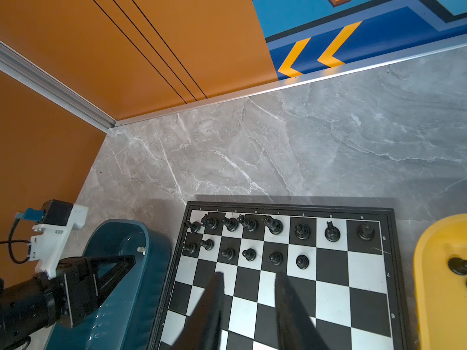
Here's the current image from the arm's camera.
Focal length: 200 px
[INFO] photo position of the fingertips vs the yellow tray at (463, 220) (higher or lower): lower
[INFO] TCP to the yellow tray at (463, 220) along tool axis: 0.069 meters
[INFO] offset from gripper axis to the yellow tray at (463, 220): 0.185 meters to the right and 0.026 meters down
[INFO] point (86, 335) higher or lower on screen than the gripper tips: lower
